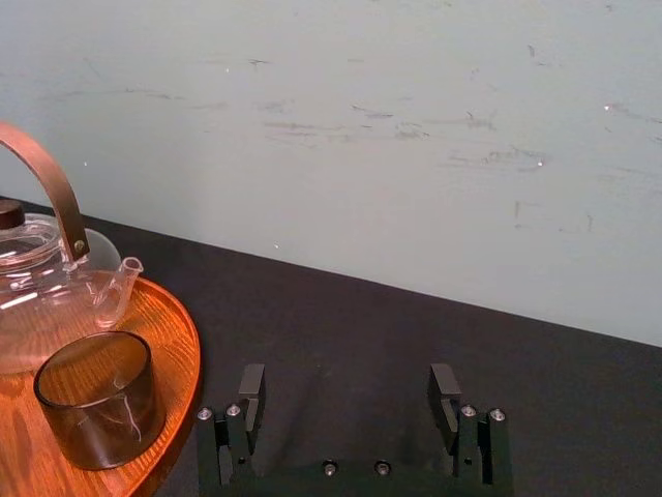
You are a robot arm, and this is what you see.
Operator: How far from the tray @ (x=177, y=333) is the point at (x=150, y=479)? No need to be exact.
Robot: 15 centimetres
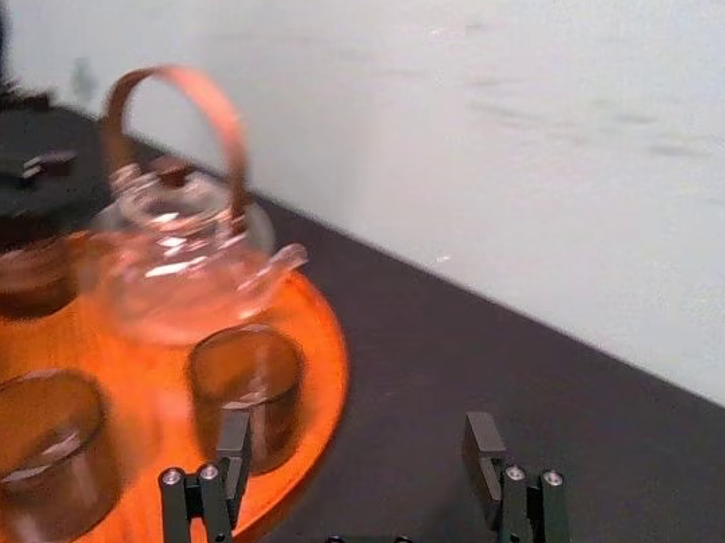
Operator: How far from the point at (x=665, y=153) is the point at (x=661, y=140)? No need to be exact.
Robot: 1 centimetre
